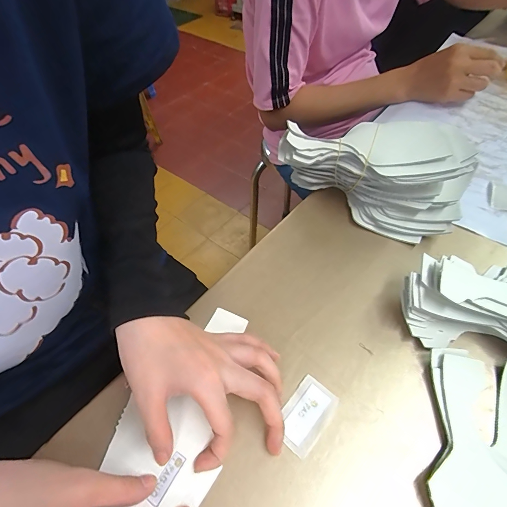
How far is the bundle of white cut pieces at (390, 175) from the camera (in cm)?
39.3
